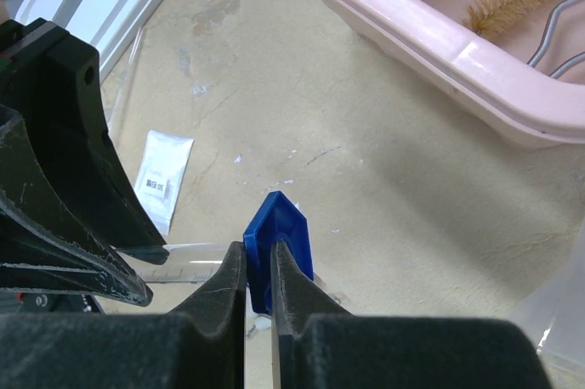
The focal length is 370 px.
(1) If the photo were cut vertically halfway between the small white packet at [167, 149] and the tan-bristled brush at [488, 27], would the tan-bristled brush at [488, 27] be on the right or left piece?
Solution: right
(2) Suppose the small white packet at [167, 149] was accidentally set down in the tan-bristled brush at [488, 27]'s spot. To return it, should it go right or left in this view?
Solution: left
